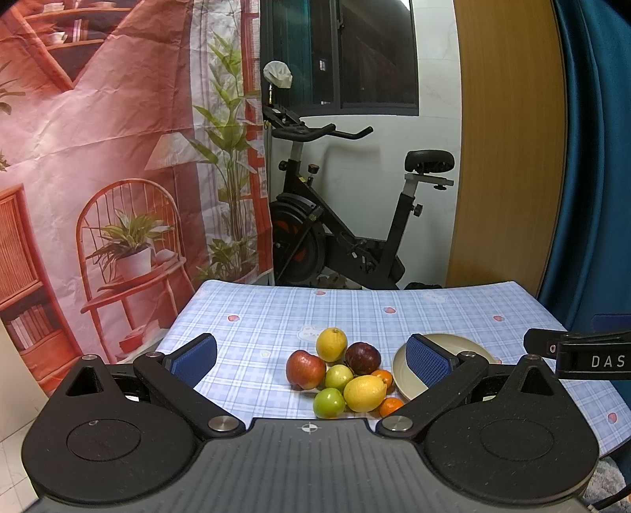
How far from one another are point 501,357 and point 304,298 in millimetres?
426

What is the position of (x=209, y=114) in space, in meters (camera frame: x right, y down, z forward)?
(-0.364, -0.530, 0.876)

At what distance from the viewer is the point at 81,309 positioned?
24.86 inches

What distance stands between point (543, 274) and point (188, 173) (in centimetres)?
112.9

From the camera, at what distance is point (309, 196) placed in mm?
1281

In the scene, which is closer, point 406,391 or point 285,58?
point 406,391

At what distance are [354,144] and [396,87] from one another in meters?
0.366

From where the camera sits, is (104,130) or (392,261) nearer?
(104,130)

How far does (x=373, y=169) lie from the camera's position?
1.320 metres

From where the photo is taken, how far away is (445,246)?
1.288 m

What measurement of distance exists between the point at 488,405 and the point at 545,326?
2.029ft

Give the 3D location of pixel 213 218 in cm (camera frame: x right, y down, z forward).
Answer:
(-36.8, -17.3, 102.7)

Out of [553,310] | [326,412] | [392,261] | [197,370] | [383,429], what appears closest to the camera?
[383,429]

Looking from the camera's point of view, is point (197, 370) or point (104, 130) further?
point (104, 130)

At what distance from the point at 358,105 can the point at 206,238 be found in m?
0.980

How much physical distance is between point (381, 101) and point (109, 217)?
126.3cm

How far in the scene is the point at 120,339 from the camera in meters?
0.762

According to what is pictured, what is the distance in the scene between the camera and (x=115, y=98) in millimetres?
586

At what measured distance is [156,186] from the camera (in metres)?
0.796

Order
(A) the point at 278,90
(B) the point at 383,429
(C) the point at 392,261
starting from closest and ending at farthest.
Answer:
1. (B) the point at 383,429
2. (C) the point at 392,261
3. (A) the point at 278,90

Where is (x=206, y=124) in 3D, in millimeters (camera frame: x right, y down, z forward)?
(-371, -491, 880)

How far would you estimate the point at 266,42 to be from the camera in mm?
1314

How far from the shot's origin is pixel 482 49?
477 mm
